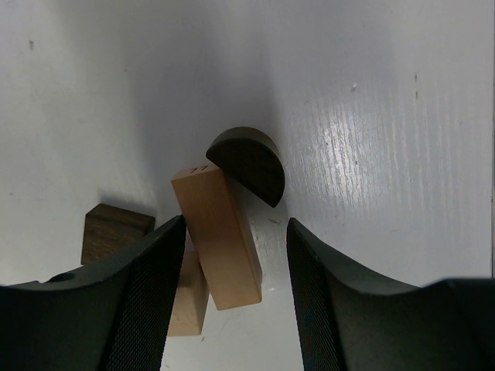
<question>If the photo is rotated 180 degrees, on which side of the dark brown block near 112,227 does the long tan block near 222,241 appear, right or left?</question>
<answer>left</answer>
<question>Suppose the long tan block near 222,241 is centered in the frame; which way should the camera turn to center the dark brown block near 112,227 instead, right or left?</question>
<answer>left</answer>
